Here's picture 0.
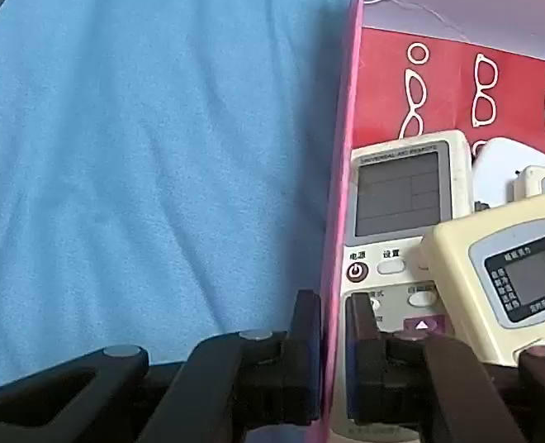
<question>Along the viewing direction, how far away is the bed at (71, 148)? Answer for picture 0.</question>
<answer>26.7 centimetres</answer>
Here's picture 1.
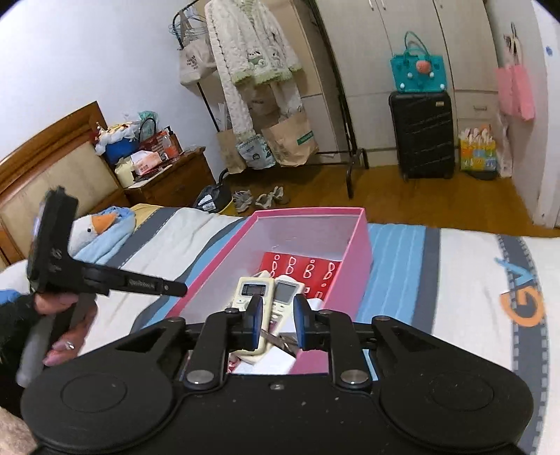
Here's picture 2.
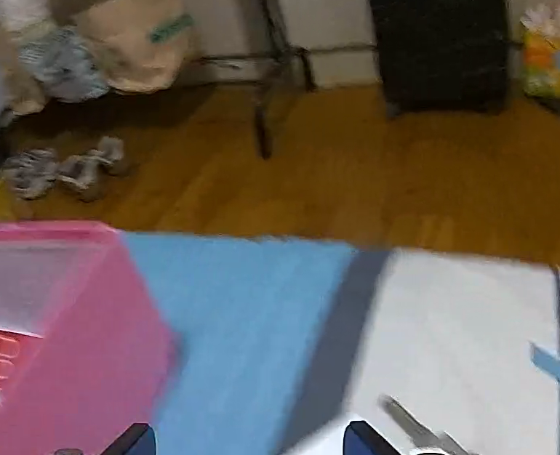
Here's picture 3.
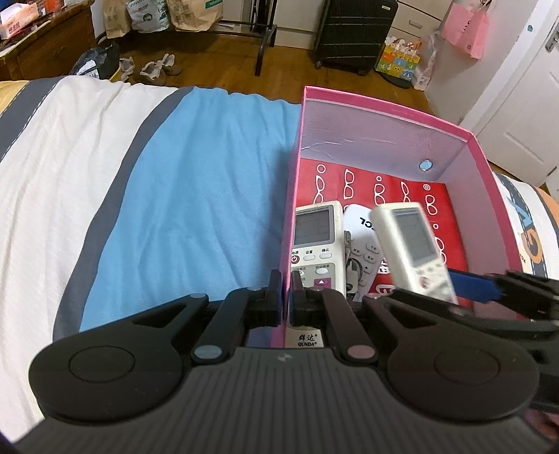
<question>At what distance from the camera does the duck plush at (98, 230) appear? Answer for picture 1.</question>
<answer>81.9 centimetres</answer>
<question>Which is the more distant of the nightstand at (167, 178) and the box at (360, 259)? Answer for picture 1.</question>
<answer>The nightstand</answer>
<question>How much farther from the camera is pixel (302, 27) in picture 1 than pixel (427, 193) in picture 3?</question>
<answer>95.1 centimetres</answer>
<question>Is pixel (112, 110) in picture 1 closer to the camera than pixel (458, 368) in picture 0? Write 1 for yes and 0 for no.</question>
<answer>0</answer>
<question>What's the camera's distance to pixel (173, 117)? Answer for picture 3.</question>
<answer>32.8 centimetres</answer>
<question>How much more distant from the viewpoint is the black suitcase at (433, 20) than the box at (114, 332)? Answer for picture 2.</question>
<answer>99.2 centimetres</answer>
